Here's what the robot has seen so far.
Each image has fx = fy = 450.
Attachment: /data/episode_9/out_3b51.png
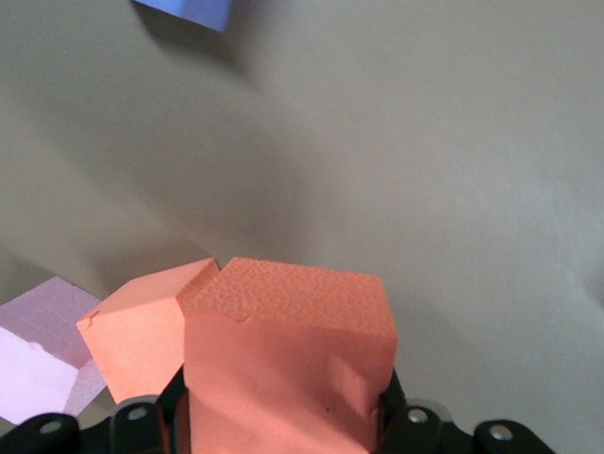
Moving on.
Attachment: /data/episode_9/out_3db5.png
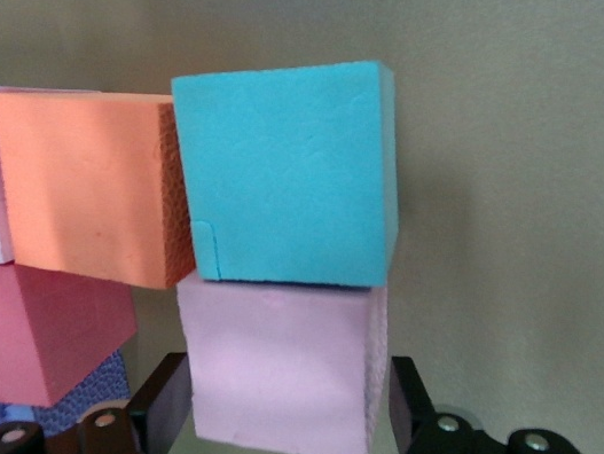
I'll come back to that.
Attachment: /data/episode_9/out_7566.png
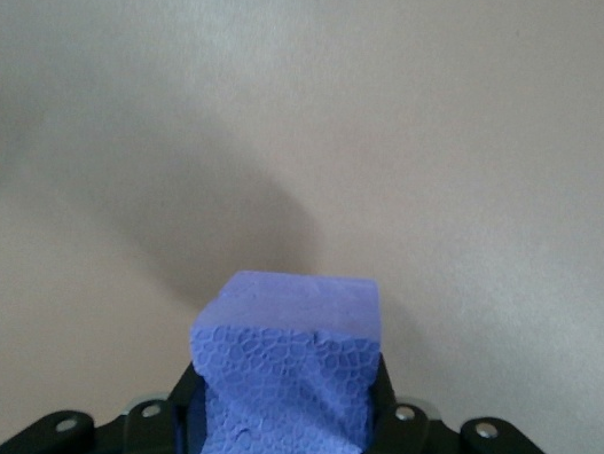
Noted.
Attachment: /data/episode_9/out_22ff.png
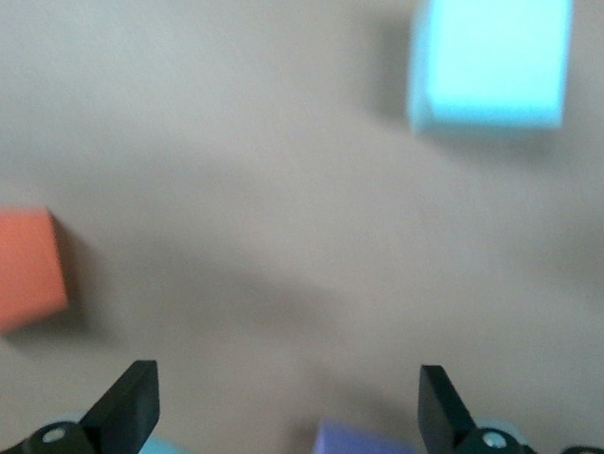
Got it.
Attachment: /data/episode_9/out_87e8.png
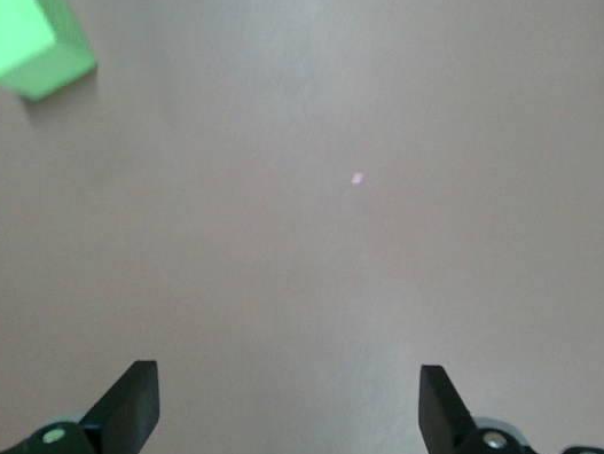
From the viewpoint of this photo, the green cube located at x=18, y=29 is 316 mm away.
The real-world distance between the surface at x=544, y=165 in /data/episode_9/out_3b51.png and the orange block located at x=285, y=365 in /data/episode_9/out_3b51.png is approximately 191 mm.
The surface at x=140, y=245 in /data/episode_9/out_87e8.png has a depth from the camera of 390 mm.
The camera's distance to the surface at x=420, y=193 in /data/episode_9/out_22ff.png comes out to 262 mm.
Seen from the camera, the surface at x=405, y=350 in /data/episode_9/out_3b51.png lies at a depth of 280 mm.
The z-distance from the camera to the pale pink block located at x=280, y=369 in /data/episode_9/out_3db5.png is 140 mm.
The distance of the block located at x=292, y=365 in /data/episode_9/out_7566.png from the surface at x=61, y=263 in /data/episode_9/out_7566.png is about 180 mm.
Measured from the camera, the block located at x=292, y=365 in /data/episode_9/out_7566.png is 131 mm away.
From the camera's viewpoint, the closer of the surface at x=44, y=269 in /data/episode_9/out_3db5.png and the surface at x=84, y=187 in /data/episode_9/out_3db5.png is the surface at x=84, y=187 in /data/episode_9/out_3db5.png.
